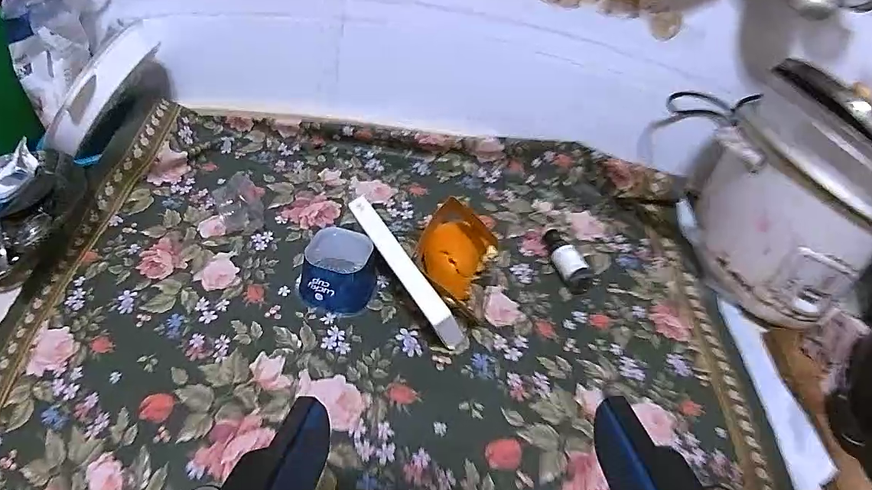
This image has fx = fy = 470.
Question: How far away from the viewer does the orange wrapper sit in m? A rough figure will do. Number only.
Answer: 0.41

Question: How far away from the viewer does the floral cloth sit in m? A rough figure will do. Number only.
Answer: 0.34

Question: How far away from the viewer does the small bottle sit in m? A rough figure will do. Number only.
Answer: 0.47

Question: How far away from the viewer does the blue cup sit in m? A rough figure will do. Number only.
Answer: 0.37

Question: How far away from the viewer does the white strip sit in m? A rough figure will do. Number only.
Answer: 0.37

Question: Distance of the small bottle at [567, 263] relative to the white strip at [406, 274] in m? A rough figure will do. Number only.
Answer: 0.18

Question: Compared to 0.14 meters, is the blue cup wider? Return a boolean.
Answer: False

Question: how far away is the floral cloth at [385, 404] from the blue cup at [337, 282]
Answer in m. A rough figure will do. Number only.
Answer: 0.11

